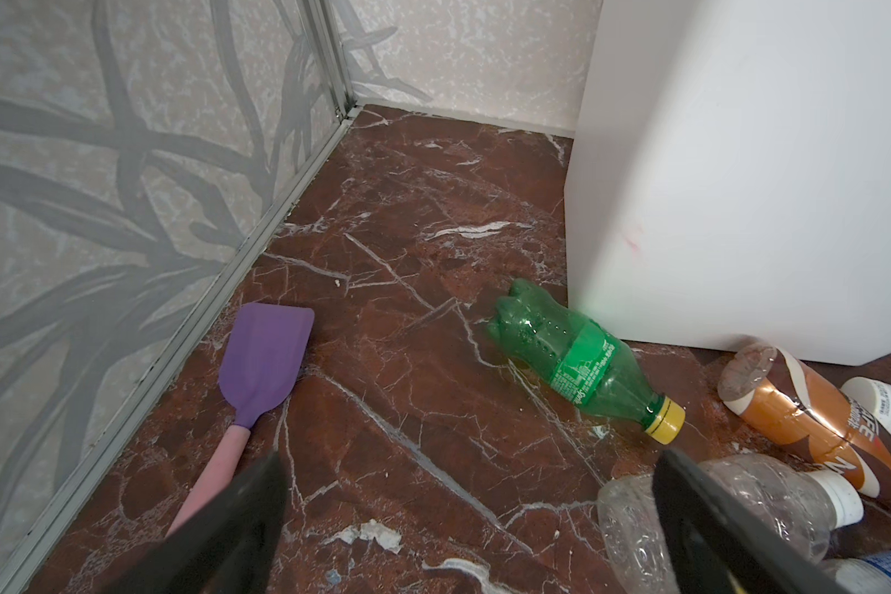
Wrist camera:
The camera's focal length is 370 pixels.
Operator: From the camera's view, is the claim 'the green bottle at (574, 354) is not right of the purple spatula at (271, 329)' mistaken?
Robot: yes
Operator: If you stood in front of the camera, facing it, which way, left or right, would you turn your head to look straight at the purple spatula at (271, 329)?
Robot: right
